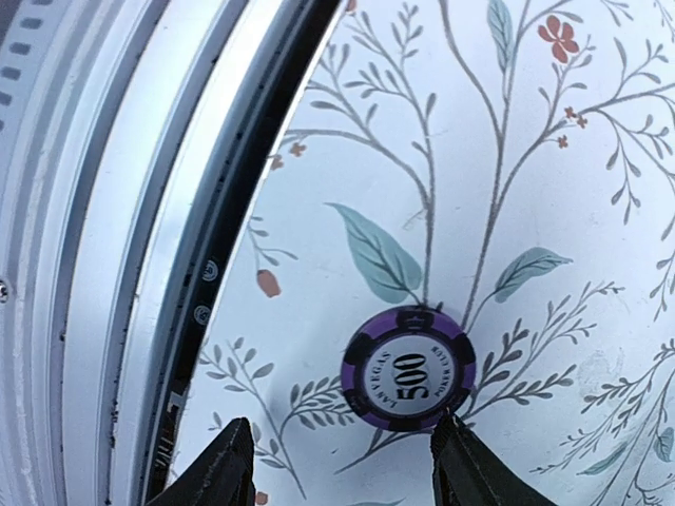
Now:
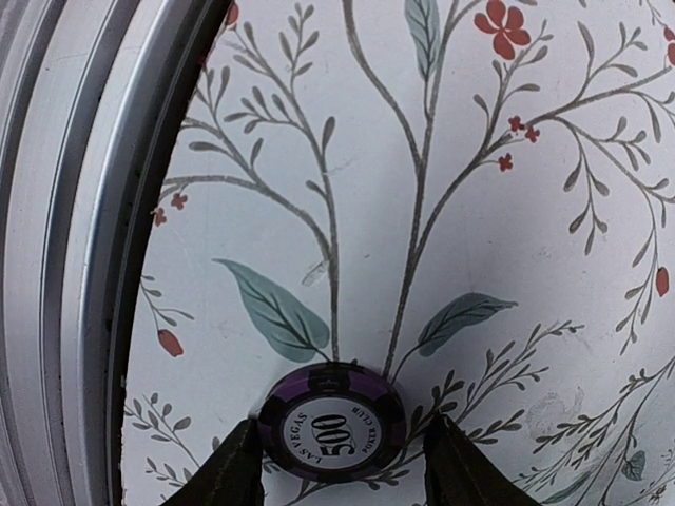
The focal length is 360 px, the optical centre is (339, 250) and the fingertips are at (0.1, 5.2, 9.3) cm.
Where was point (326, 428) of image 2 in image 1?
[406, 369]
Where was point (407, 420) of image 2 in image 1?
[479, 367]
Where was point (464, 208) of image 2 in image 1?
[532, 175]
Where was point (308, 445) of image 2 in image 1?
[386, 387]
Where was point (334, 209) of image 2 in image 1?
[434, 166]
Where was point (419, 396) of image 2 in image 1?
[491, 343]
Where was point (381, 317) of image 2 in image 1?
[465, 263]
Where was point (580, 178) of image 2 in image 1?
[618, 160]
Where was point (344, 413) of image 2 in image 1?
[424, 352]
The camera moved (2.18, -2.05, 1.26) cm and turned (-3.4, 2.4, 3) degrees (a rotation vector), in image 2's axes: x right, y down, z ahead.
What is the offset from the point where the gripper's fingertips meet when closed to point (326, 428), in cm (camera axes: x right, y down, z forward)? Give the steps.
Same point in image 1: (406, 369)
Lens distortion: too large to triangulate
Depth ≈ 8.6 cm
Right of the camera ≈ -0.3 cm
Down from the camera ≈ 4.6 cm
Offset = (right, down, depth) - fingertips = (-0.3, 4.6, 8.6) - (0.1, 5.2, 9.3) = (-0.4, -0.6, -0.7) cm
Between the fingers? yes
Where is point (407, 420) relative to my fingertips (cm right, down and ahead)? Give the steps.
Same point in image 1: (479, 367)
Lens distortion: large, but it mostly cancels out here
Corrected for the turn = (479, 367) rotated by (3.4, -2.4, -3) degrees = (465, 335)
Disparity in y = 335 - 420 = -85 px
Pixels from centre = 335 - 250 = 85 px
Depth = (focal length · move down - pixels from centre · move ahead) / disparity = (360 · (-2.05) - 85 · 1.26) / (-85) = (-738 - 107.1) / (-85) = -845.1 / (-85) = 9.9 cm
Right of the camera ≈ 2.1 cm
Down from the camera ≈ 5.1 cm
Offset = (right, down, depth) - fingertips = (2.1, 5.1, 9.9) - (0.1, 5.2, 9.3) = (2.0, -0.1, 0.6) cm
Between the fingers? maybe
